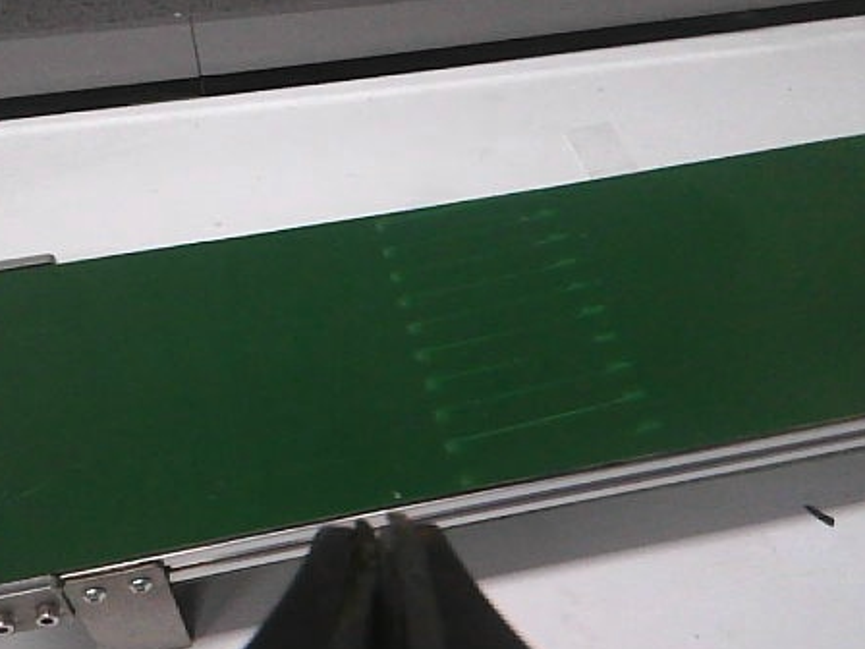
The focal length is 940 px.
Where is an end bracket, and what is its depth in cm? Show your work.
Position in the image: (126, 609)
Edges: (81, 622), (176, 605)
Size in pixels = √((176 - 81)² + (622 - 605)²) = 97 px
Real size ≈ 3.3 cm
Distance = focal length × real size / size in pixels = 940 × 3.3 / 97 = 32.0 cm
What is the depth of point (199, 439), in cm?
35.0
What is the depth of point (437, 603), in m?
0.096
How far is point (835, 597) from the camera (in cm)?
38.1
